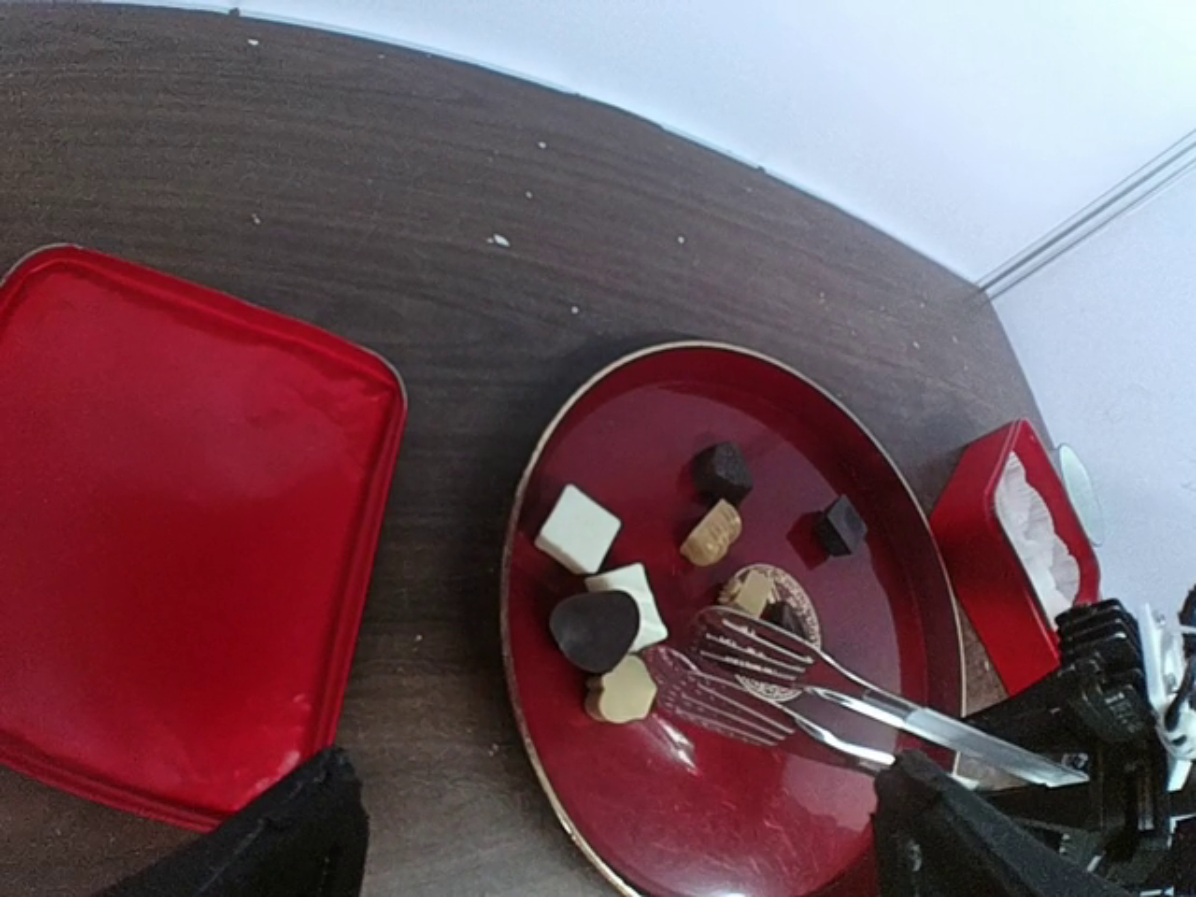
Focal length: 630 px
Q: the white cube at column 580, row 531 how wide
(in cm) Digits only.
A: 2.6
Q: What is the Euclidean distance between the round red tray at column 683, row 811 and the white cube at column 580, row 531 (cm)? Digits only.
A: 12.7
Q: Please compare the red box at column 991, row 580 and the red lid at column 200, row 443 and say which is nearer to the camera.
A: red lid
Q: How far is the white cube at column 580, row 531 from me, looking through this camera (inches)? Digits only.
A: 9.7
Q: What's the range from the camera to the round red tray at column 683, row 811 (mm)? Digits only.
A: 237
